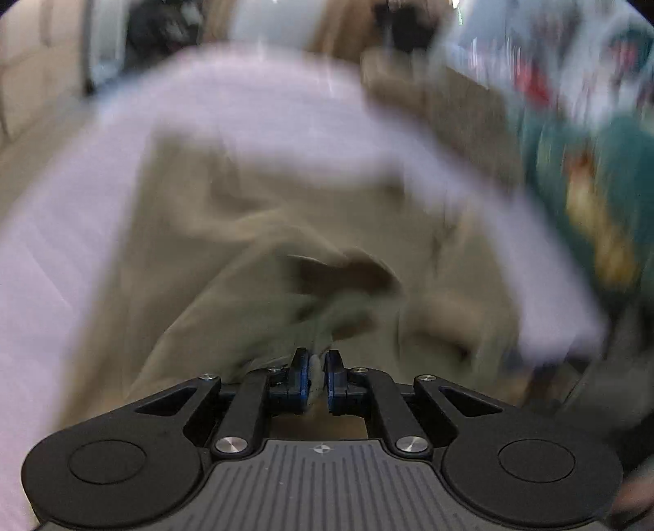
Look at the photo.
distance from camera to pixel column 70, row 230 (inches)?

7.0in.

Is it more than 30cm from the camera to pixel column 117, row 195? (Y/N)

N.

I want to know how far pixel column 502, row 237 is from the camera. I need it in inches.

14.1in.

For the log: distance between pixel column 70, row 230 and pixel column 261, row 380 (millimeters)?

214mm.

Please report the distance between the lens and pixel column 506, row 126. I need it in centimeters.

43.8cm.

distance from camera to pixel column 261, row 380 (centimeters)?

8.9cm.

